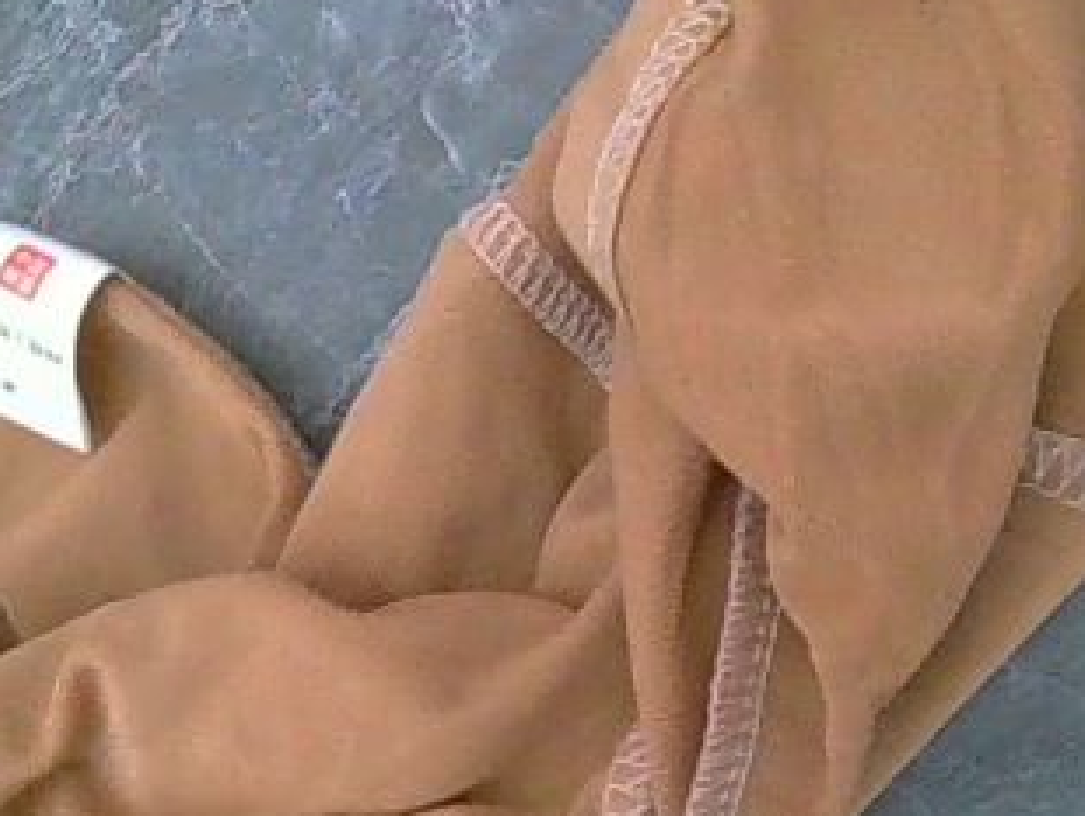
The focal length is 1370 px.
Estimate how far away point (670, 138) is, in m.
0.147
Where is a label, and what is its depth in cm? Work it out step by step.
Pixel: (19, 285)
Edge pixels: (8, 419), (34, 235)
Apparent span = √((34 - 8)² + (419 - 235)²) = 186 px
Physical span ≈ 3.0 cm
Distance from the camera = focal length × physical span / apparent span = 1370 × 3.0 / 186 = 22.1 cm
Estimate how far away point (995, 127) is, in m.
0.138
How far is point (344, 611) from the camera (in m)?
0.169
